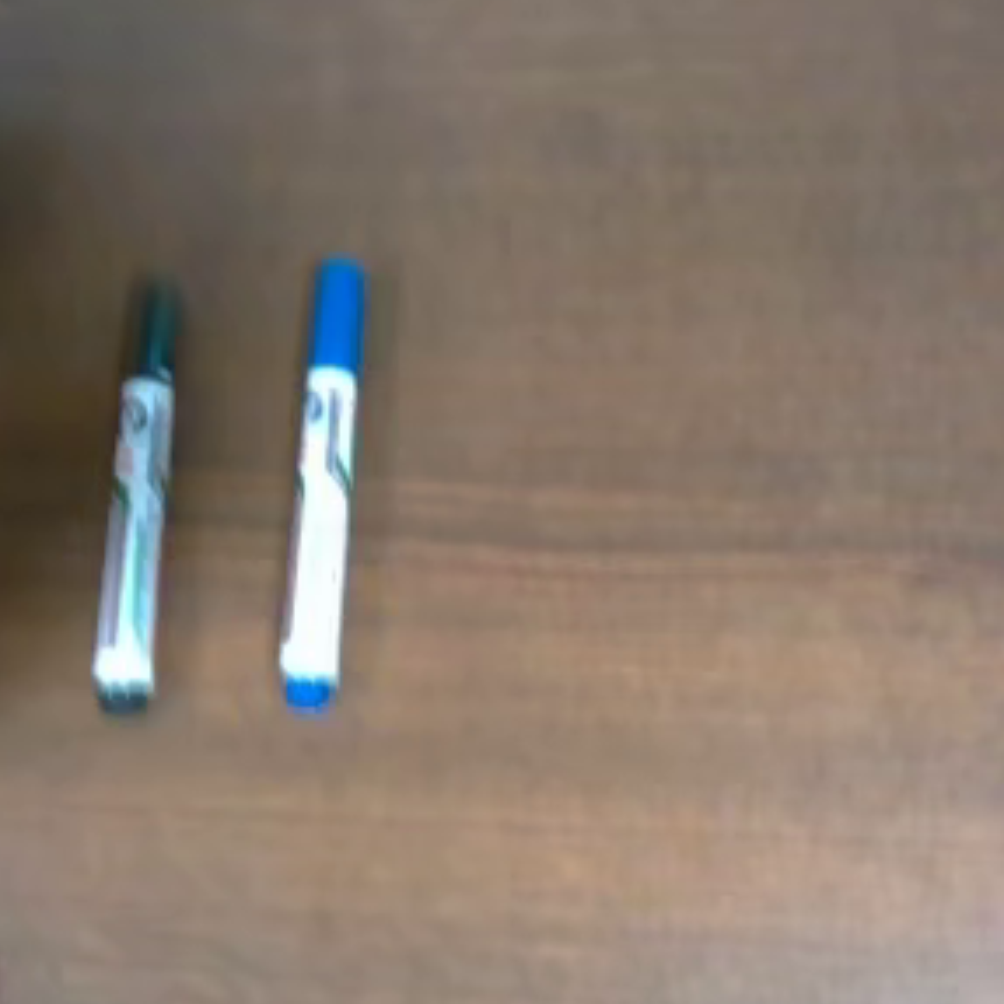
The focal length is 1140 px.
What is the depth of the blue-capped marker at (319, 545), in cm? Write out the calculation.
True size ≈ 14.1 cm
Opposite edges: (305, 709), (344, 256)
Size in the image = √((344 - 305)² + (709 - 256)²) = 455 px
Distance from the camera = focal length × true size / size in the image = 1140 × 14.1 / 455 = 35.3 cm
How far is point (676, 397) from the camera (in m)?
0.352
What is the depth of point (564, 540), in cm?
34.0
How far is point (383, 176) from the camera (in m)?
0.387
